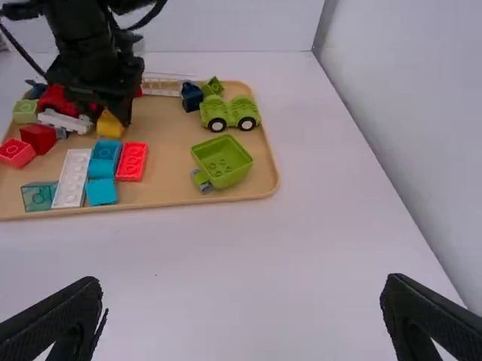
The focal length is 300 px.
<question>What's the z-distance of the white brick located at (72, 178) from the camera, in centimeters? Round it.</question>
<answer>About 38 centimeters.</answer>
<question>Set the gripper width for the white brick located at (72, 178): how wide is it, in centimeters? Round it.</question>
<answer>About 4 centimeters.</answer>
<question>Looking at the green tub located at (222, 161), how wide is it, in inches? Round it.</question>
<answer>About 3 inches.</answer>
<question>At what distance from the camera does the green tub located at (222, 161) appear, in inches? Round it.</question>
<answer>About 16 inches.</answer>
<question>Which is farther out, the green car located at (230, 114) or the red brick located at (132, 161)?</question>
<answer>The green car.</answer>
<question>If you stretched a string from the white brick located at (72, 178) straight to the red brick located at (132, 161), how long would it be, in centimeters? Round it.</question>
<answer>About 8 centimeters.</answer>
